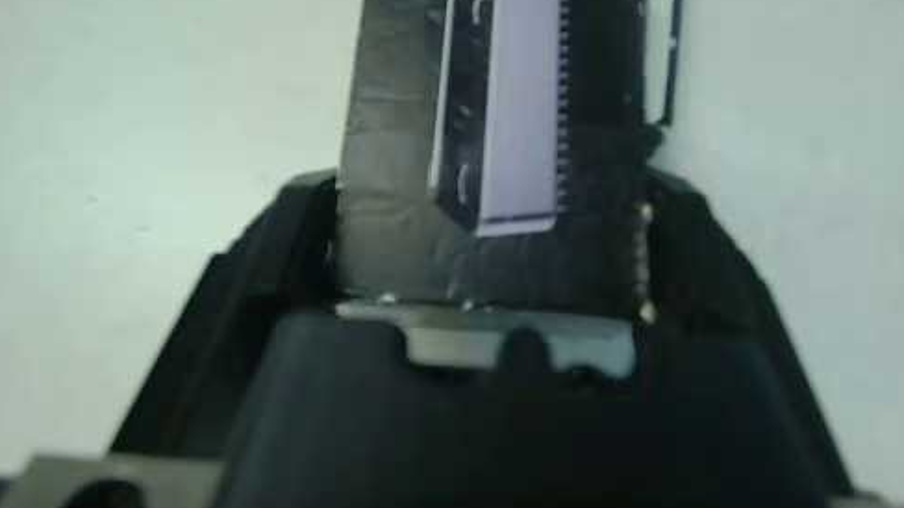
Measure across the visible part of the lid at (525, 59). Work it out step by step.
True size: about 5.5 cm
Opposite edges: (358, 47), (642, 68)
Size in pixels = sqrt((642 - 358)^2 + (68 - 47)^2) = 285 px
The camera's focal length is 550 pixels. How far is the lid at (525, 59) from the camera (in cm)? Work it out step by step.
Distance from the camera = focal length * true size / size in pixels = 550 * 5.5 / 285 = 10.6 cm
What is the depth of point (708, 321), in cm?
7.4
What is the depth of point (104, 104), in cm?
15.3
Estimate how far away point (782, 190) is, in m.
0.17
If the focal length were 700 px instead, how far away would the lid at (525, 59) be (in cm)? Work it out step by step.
Distance from the camera = focal length * true size / size in pixels = 700 * 5.5 / 285 = 13.5 cm
